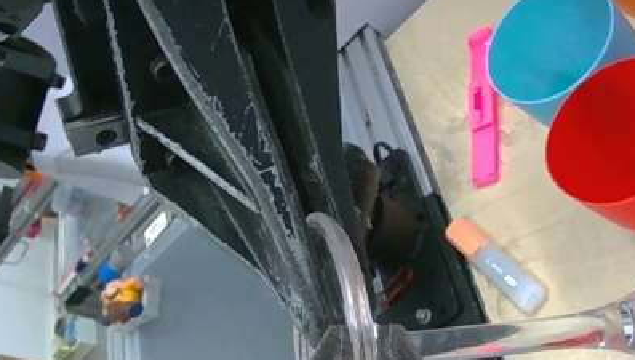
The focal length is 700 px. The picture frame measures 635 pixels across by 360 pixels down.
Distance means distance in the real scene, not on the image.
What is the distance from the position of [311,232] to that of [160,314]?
83.3 cm

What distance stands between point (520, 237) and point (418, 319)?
0.381 ft

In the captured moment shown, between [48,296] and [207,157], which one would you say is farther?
[48,296]

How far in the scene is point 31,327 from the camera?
305.7cm

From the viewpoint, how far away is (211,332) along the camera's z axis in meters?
0.847

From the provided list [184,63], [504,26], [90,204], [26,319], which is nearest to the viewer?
[184,63]

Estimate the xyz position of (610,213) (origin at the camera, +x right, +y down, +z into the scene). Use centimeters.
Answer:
(15.0, 1.7, 34.5)

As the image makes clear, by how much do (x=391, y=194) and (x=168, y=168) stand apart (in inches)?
19.35

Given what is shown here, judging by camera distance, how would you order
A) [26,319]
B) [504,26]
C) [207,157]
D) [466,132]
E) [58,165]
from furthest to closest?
1. [26,319]
2. [466,132]
3. [58,165]
4. [504,26]
5. [207,157]

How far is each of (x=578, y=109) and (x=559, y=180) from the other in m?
0.044

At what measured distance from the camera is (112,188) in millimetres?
1206

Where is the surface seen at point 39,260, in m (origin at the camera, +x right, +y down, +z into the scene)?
(-1.296, 0.381, 3.331)

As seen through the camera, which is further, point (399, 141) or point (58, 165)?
point (399, 141)

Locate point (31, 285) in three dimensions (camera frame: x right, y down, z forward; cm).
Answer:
(-128.9, 48.3, 320.8)

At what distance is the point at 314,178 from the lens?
16.7 cm

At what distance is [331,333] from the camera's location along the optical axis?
130mm

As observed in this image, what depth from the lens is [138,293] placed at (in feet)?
3.118

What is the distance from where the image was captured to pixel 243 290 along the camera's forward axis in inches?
32.55

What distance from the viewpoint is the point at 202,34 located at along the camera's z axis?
0.159 meters

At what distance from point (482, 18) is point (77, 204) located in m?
0.942

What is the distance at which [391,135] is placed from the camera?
0.733m

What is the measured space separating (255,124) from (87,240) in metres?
1.245
